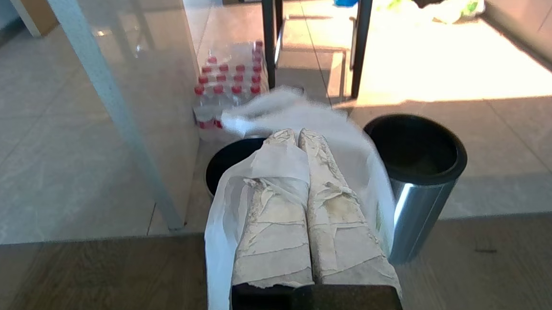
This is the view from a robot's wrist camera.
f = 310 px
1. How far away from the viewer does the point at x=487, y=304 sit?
0.718 m
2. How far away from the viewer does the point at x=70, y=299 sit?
0.739 m
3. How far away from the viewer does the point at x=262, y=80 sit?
1.085 m
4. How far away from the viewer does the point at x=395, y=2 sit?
1.824 m
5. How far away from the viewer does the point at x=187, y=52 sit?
1.051 m
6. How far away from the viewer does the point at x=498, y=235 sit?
0.843 m
